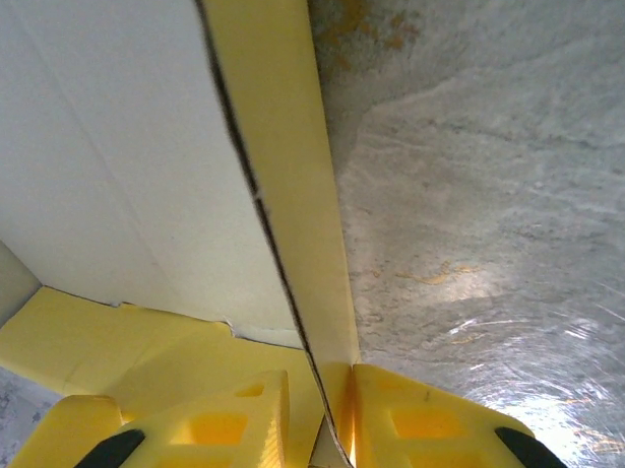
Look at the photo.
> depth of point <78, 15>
Approx. 0.064 meters
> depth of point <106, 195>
Approx. 0.098 meters
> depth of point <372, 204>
Approx. 0.071 meters
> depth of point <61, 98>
Approx. 0.080 meters
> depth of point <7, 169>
Approx. 0.108 meters
